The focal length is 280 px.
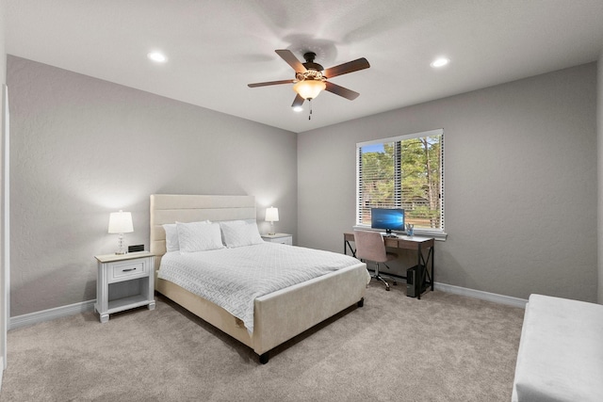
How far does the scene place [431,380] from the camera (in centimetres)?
199

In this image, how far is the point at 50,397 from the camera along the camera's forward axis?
70.9 inches

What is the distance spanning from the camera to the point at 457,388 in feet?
6.26

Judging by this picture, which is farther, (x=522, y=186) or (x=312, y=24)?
(x=522, y=186)

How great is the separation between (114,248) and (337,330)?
2.85 m

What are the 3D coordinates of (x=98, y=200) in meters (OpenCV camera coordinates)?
(-2.43, -0.01, 3.33)

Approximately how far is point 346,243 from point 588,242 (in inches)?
121

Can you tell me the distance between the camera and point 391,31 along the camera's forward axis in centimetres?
238

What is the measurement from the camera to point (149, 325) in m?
2.86

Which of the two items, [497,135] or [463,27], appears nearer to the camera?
[463,27]

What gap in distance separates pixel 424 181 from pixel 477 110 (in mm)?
1150

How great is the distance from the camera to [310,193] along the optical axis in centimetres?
571

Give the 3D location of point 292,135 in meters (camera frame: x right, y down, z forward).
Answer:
(-0.19, -1.39, 5.87)

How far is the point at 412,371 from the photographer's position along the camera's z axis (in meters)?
2.10

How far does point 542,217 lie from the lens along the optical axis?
3.22 meters

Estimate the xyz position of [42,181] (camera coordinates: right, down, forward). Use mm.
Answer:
(-2750, -210, 2961)

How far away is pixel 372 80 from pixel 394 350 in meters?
2.92

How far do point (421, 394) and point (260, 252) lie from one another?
88.6 inches

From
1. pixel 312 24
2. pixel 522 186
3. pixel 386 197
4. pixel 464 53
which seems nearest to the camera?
pixel 312 24

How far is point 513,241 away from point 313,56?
320cm

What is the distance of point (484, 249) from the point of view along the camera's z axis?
3617 millimetres

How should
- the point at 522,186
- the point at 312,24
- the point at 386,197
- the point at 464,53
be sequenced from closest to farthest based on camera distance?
the point at 312,24, the point at 464,53, the point at 522,186, the point at 386,197

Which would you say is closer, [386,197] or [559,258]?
[559,258]
